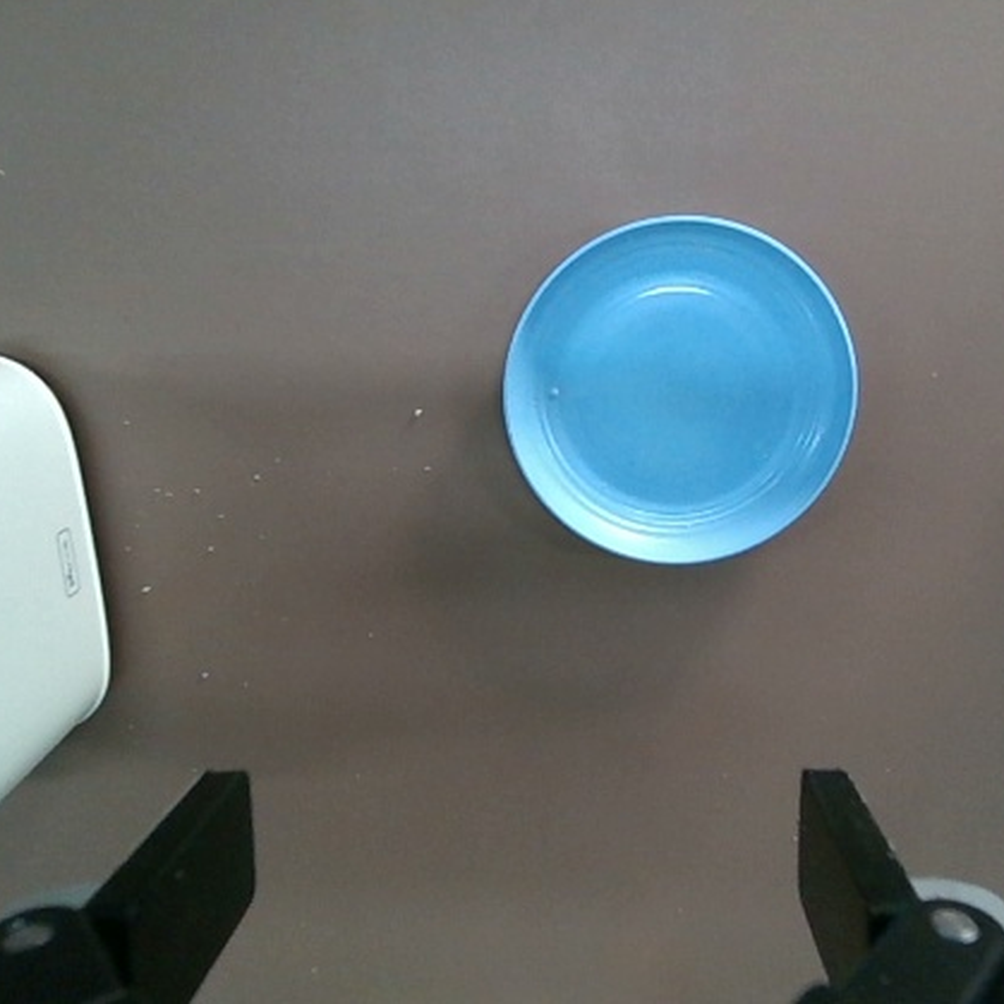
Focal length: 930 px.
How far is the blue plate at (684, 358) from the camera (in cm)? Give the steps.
Real size: about 19.7 cm
Edge pixels: (504, 389), (856, 389)
Size in the image = 856 - 504 = 352 px
Distance from the camera = focal length * real size / size in the image = 930 * 19.7 / 352 = 52.0 cm
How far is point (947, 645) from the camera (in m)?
0.587
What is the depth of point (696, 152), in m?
0.513
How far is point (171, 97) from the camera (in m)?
0.495
